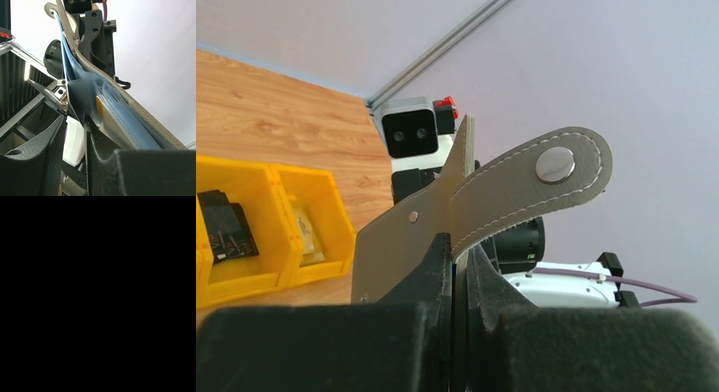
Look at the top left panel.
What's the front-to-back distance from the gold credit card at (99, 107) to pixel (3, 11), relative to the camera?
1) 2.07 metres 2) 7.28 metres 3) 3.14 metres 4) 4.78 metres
1
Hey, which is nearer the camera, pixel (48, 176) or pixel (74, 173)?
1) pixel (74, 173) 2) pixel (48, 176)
2
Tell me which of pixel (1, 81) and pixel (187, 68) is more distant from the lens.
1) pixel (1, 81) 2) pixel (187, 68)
1
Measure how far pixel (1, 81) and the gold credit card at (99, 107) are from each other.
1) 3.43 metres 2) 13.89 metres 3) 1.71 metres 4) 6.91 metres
1
